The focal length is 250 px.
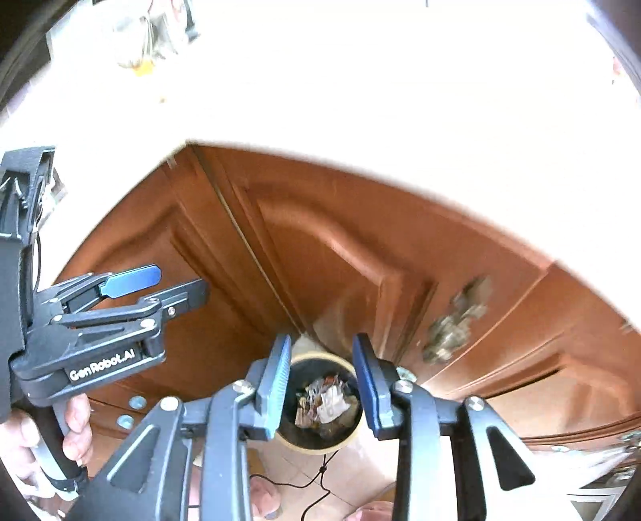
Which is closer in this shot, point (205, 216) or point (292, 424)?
point (205, 216)

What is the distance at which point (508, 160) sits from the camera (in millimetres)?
64

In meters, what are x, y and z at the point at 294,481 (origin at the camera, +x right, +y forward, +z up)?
(-0.077, 0.533, -0.604)

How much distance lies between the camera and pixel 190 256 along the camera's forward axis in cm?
31.7

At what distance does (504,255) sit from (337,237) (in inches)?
5.18

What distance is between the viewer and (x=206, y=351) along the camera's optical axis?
1.471 ft

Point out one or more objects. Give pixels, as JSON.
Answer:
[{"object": "blurred metal handle", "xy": [456, 320]}]

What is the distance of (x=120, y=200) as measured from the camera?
0.611 feet

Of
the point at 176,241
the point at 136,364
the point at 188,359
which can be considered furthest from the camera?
the point at 188,359

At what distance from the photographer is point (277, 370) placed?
96mm

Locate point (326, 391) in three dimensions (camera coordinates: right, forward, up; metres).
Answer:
(0.014, 0.574, -0.294)

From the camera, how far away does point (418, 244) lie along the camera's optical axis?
0.134 m

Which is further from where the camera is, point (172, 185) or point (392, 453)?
point (392, 453)

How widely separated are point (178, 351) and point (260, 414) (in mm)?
399

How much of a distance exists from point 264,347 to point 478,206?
63.1 centimetres

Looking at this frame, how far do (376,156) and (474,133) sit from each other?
49mm

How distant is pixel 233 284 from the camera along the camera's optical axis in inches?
16.50

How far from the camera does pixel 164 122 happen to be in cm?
18.8
